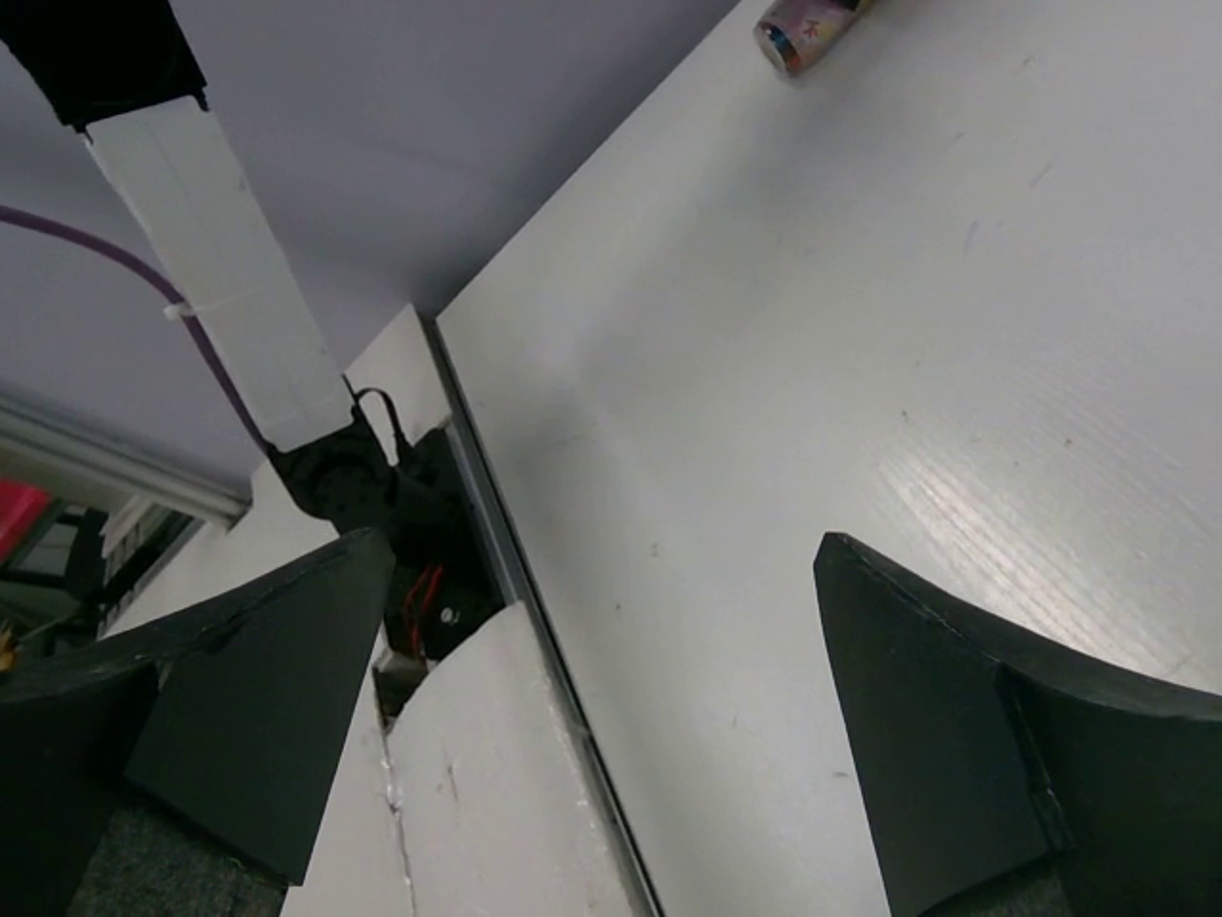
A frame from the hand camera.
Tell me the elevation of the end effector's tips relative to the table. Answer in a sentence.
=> The tips are 236 millimeters up.
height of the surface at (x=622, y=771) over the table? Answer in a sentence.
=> It's 0 millimeters up.
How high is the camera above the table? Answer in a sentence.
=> The camera is at 344 millimeters.
